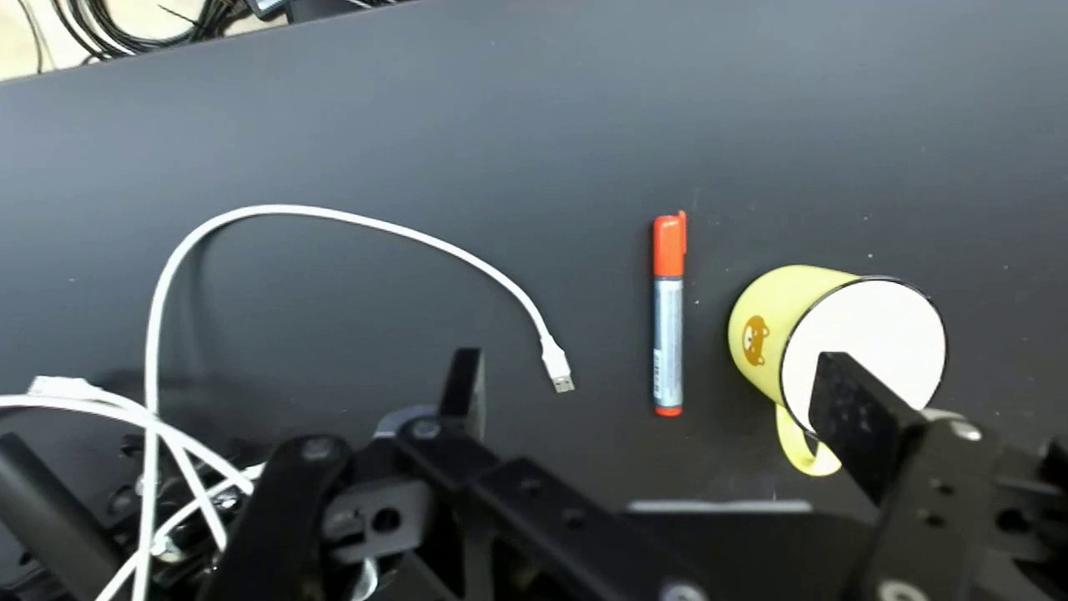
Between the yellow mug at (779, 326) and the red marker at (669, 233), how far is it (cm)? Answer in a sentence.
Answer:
The distance separating the red marker at (669, 233) and the yellow mug at (779, 326) is roughly 8.5 cm.
